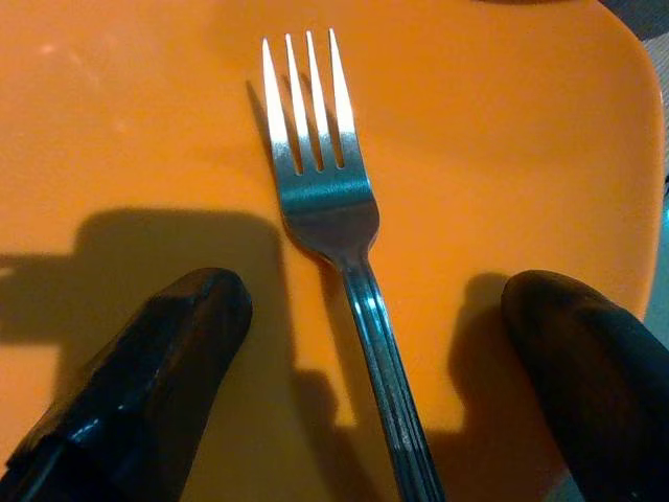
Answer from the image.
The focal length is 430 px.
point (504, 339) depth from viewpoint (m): 0.10
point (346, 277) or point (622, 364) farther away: point (346, 277)
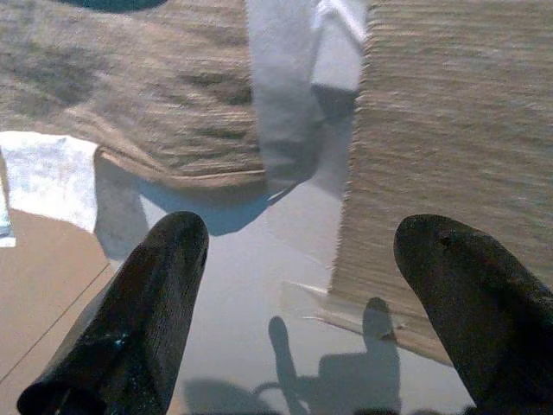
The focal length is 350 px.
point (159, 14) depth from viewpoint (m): 0.11
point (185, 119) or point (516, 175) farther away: point (185, 119)
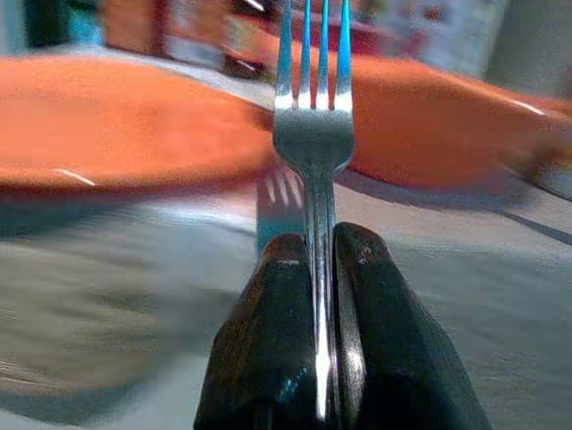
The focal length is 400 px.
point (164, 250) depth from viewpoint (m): 0.15
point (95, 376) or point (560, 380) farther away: point (560, 380)
